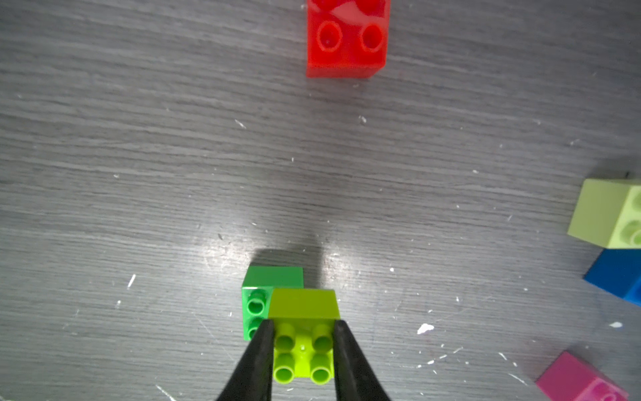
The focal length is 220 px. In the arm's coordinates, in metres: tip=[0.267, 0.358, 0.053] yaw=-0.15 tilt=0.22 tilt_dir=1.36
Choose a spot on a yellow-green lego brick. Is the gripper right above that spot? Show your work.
Yellow-green lego brick: pixel (304, 305)
Spot straight below the gripper: (311, 330)
Gap right in the image ≈ -0.003 m
Gap up in the image ≈ 0.007 m
Image right, in the arm's axes = (cos(yaw), sin(yaw)) = (cos(-0.15), sin(-0.15)) = (0.989, -0.149)
Image up, in the arm's axes = (-sin(yaw), cos(yaw)) = (0.149, 0.989)
Move = gap right × image right + gap up × image up = -0.003 × (0.989, -0.149) + 0.007 × (0.149, 0.989) = (-0.002, 0.007) m
Goal = tip + move = (0.267, 0.358) + (-0.002, 0.007) = (0.265, 0.365) m
Distance to move = √((-0.002)² + 0.007²) = 0.007 m
Lined up (within 0.02 m)? 0.007 < 0.02, so yes
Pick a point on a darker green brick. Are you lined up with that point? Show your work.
Darker green brick: pixel (270, 277)
Spot straight below the gripper: (311, 330)
Gap right in the image ≈ -0.022 m
Gap up in the image ≈ 0.006 m
Image right, in the arm's axes = (cos(yaw), sin(yaw)) = (cos(-0.15), sin(-0.15)) = (0.989, -0.149)
Image up, in the arm's axes = (-sin(yaw), cos(yaw)) = (0.149, 0.989)
Move = gap right × image right + gap up × image up = -0.022 × (0.989, -0.149) + 0.006 × (0.149, 0.989) = (-0.021, 0.009) m
Goal = tip + move = (0.267, 0.358) + (-0.021, 0.009) = (0.246, 0.367) m
Distance to move = √((-0.021)² + 0.009²) = 0.023 m
Lined up (within 0.02 m)? 0.023 ≥ 0.02, so no
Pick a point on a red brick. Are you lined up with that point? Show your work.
Red brick: pixel (347, 41)
Spot straight below the gripper: (311, 330)
Gap right in the image ≈ 0.013 m
Gap up in the image ≈ 0.107 m
Image right, in the arm's axes = (cos(yaw), sin(yaw)) = (cos(-0.15), sin(-0.15)) = (0.989, -0.149)
Image up, in the arm's axes = (-sin(yaw), cos(yaw)) = (0.149, 0.989)
Move = gap right × image right + gap up × image up = 0.013 × (0.989, -0.149) + 0.107 × (0.149, 0.989) = (0.029, 0.104) m
Goal = tip + move = (0.267, 0.358) + (0.029, 0.104) = (0.296, 0.462) m
Distance to move = √(0.029² + 0.104²) = 0.108 m
Lined up (within 0.02 m)? 0.108 ≥ 0.02, so no
